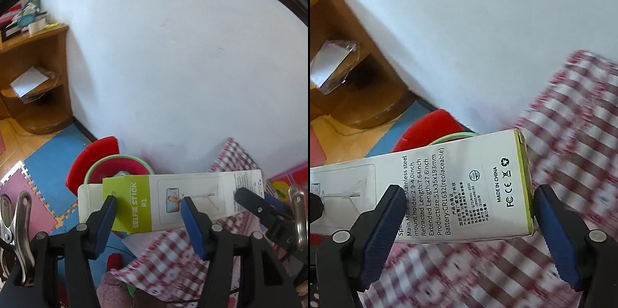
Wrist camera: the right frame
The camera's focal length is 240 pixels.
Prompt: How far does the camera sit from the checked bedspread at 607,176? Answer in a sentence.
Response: From where the picture was taken, the checked bedspread at 607,176 is about 194 mm away.

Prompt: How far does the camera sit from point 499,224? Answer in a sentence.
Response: From where the picture was taken, point 499,224 is about 109 mm away.

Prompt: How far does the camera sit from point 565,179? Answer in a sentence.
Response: From where the picture was taken, point 565,179 is about 206 mm away.

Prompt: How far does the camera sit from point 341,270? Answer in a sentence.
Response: From where the picture was taken, point 341,270 is about 63 mm away.

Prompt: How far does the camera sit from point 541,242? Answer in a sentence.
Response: From where the picture was taken, point 541,242 is about 192 mm away.

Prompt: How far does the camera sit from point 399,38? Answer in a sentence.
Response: From where the picture was taken, point 399,38 is about 670 mm away.

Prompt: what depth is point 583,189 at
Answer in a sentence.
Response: Relative to the camera, point 583,189 sits at a depth of 197 mm.

